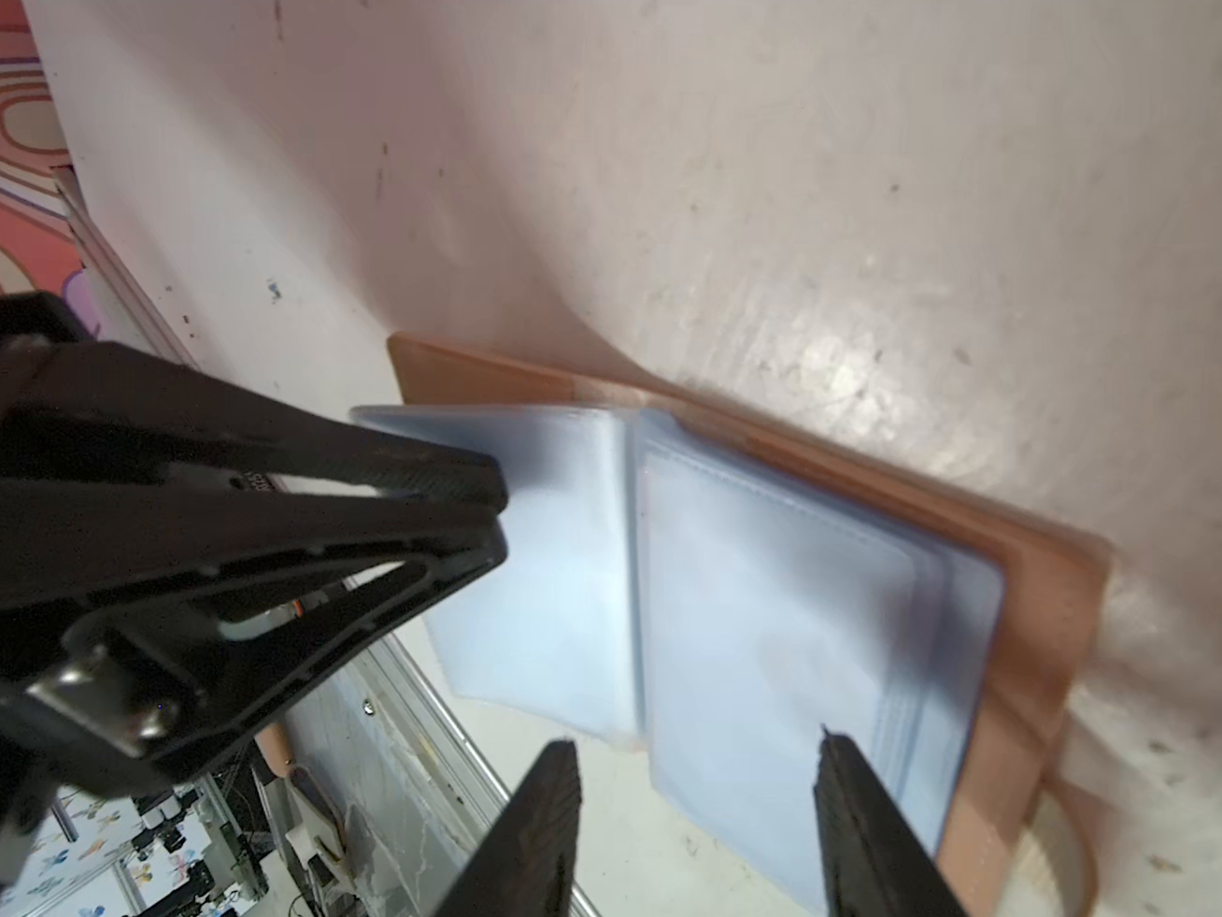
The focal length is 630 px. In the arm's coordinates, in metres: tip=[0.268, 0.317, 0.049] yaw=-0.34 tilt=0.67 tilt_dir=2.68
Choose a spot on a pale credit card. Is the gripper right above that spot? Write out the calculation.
Pale credit card: at (774, 623)
Where the gripper would land: (820, 642)
Error right in the image ≈ -0.010 m
Error up in the image ≈ -0.001 m
Image right, in the arm's axes = (cos(yaw), sin(yaw)) = (cos(-0.34), sin(-0.34)) = (0.943, -0.333)
Image up, in the arm's axes = (-sin(yaw), cos(yaw)) = (0.333, 0.943)
Move = error right * image right + error up * image up = -0.010 * (0.943, -0.333) + (-0.001) * (0.333, 0.943) = (-0.010, 0.002) m
Target = tip + move = (0.268, 0.317) + (-0.010, 0.002) = (0.258, 0.319) m
Length of the move = sqrt((-0.010)^2 + 0.002^2) = 0.010 m
Lined up (within 0.02 m)? 0.010 < 0.02, so yes
